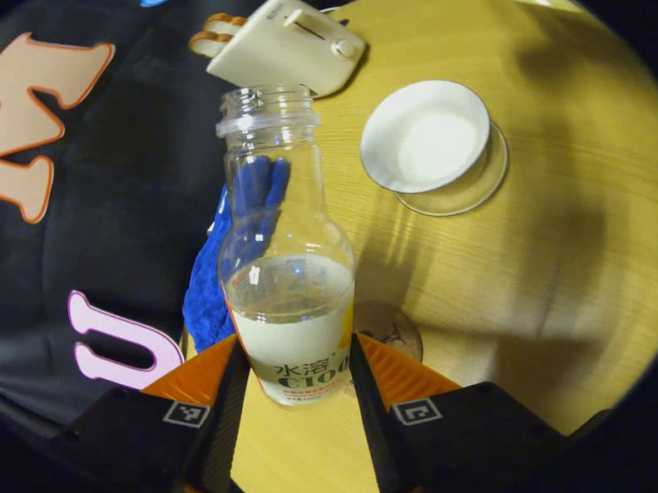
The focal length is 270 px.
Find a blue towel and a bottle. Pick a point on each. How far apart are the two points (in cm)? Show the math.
Blue towel: at (260, 183), depth ≈ 8.7 cm
Bottle: at (286, 258), depth ≈ 9.0 cm
Gap across the image ≈ 3.0 cm
Depth gap = 9.0 - 8.7 = 0.3 cm
Distance = sqrt(gap across the image^2 + depth gap^2) = sqrt(3.0^2 + 0.3^2) = 3.0 cm
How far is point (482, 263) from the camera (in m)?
0.137
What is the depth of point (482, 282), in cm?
13.4
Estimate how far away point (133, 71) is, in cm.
33.1
